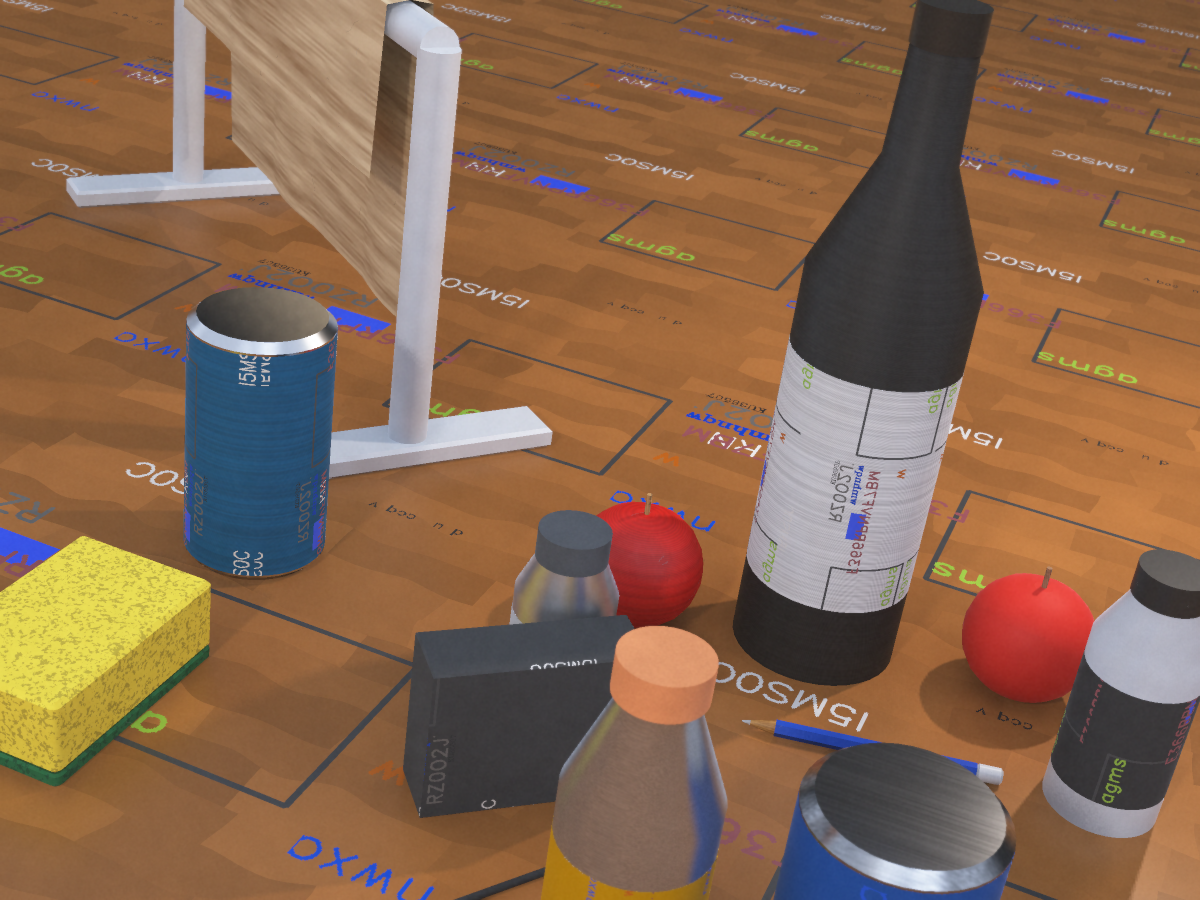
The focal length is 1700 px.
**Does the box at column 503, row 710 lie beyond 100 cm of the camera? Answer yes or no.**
no

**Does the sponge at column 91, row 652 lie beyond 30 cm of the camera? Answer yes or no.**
yes

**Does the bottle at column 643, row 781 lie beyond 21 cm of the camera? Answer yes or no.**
yes

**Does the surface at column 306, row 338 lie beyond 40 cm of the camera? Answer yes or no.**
yes

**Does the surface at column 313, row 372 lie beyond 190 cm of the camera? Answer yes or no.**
no

